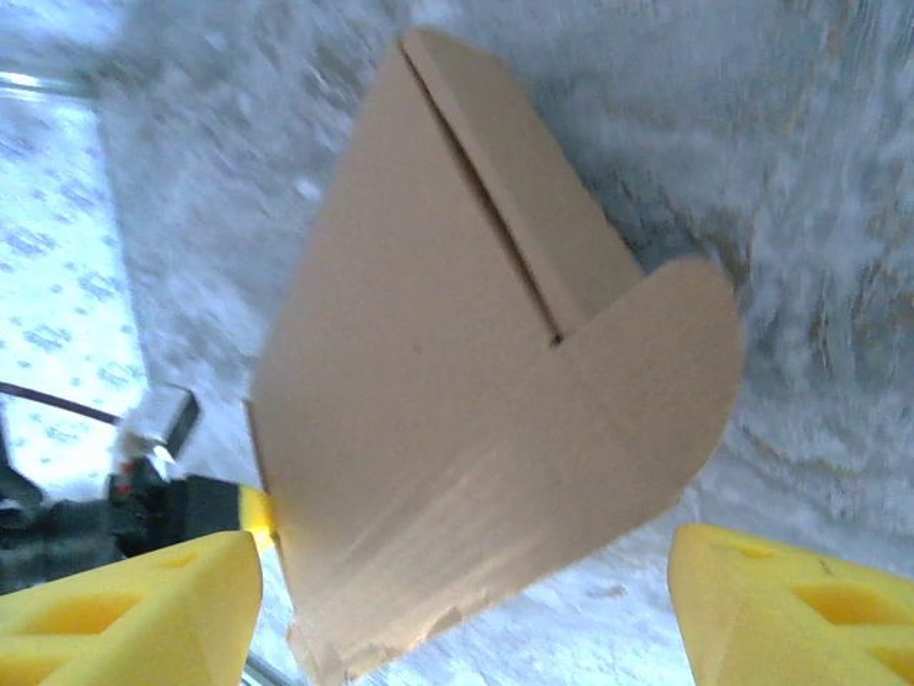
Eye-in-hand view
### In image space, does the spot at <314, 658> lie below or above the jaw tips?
The spot at <314, 658> appears below the jaw tips in the photo.

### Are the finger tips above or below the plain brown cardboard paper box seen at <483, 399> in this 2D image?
In the 2D image, the finger tips are below the plain brown cardboard paper box seen at <483, 399>.

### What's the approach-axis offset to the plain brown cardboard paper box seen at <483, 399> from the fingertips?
About 8.1 cm, forward only.

